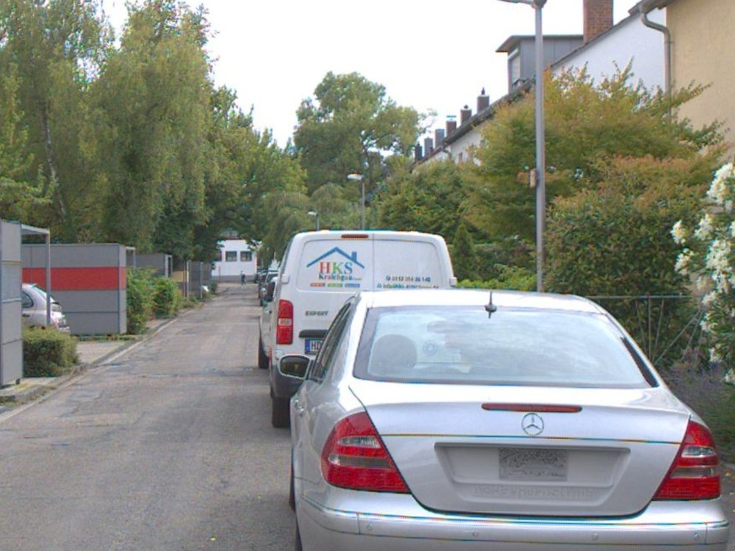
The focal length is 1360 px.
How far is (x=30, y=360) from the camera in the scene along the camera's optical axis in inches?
866

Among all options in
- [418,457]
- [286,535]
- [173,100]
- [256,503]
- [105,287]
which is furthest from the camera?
[173,100]

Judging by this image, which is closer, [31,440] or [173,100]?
[31,440]

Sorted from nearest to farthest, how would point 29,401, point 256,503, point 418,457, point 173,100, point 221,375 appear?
point 418,457, point 256,503, point 29,401, point 221,375, point 173,100

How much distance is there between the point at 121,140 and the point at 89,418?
33861mm

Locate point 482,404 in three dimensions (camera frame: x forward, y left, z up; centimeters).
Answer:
(532, -44, -48)

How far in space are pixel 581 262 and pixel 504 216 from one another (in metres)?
5.43

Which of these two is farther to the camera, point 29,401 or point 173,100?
point 173,100

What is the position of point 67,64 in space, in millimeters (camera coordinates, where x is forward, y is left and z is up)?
(46506, 10412, 6971)

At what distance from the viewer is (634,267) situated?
49.3ft

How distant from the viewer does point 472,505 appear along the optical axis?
5.29 metres

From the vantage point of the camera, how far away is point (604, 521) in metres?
5.30

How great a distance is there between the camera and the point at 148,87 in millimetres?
48420

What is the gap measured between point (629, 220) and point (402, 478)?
10.3m

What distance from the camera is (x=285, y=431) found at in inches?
533

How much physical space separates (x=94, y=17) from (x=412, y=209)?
19853 millimetres

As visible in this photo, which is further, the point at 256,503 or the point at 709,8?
the point at 709,8

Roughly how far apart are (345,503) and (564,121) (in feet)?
44.9

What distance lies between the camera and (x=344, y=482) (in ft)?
17.6

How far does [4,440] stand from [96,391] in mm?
5660

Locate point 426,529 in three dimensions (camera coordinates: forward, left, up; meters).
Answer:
(5.19, -0.22, -0.91)

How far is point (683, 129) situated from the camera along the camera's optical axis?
19638 millimetres

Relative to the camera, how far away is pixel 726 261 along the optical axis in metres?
9.29
